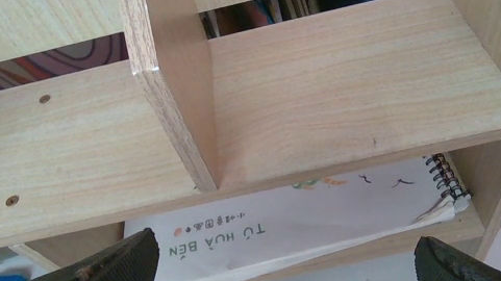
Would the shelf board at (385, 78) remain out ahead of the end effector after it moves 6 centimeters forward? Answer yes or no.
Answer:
Yes
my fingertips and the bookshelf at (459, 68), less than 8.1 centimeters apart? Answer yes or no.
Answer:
No
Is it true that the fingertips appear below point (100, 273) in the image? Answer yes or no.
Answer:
No
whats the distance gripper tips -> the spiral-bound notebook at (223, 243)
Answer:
About 20.8 centimeters
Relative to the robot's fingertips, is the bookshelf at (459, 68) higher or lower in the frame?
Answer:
Higher
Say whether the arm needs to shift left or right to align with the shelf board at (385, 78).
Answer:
Right
